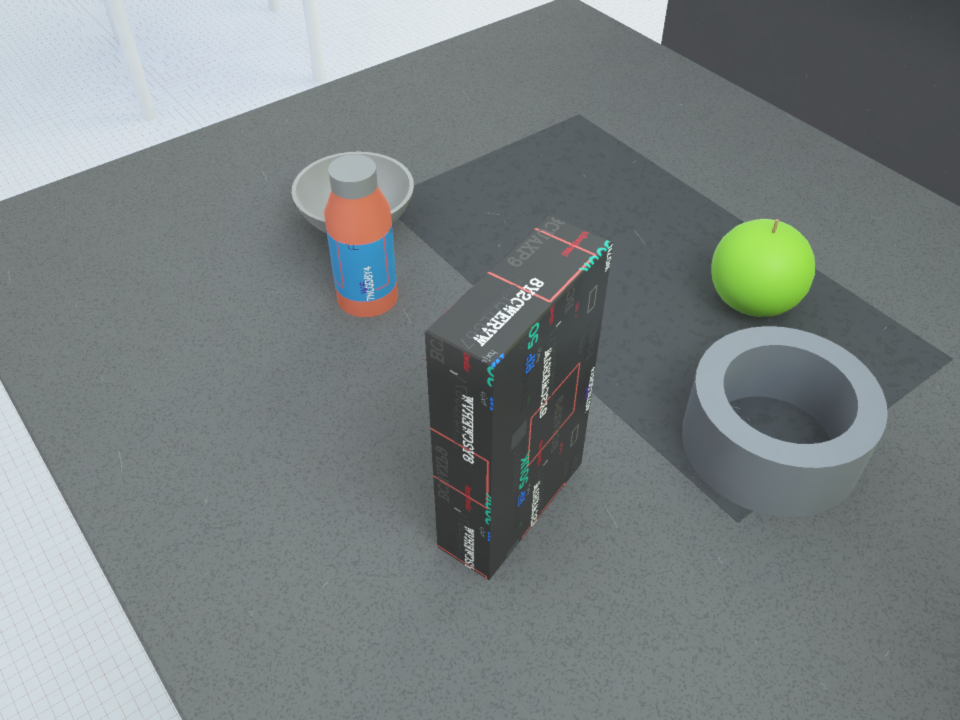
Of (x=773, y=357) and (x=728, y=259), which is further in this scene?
(x=728, y=259)

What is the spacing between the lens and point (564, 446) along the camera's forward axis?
0.494 meters

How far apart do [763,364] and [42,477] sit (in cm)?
109.0

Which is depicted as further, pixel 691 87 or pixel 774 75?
pixel 774 75

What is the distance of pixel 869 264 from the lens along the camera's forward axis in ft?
2.191

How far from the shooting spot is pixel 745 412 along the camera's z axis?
0.569 metres

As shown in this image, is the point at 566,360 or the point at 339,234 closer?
the point at 566,360

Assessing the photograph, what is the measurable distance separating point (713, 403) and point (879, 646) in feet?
0.497

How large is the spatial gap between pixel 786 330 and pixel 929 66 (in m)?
0.482

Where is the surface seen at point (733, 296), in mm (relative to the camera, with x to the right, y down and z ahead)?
(171, -43, 603)

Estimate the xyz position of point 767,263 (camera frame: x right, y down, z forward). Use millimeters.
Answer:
(188, -63, 584)

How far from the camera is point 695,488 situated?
52.9cm

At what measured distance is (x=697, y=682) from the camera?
0.449 meters

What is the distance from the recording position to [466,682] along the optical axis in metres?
0.449

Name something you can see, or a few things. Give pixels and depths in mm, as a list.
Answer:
- box (514,390): 392 mm

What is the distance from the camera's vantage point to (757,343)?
544mm

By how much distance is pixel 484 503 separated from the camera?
0.436m

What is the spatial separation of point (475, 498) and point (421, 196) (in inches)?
13.80
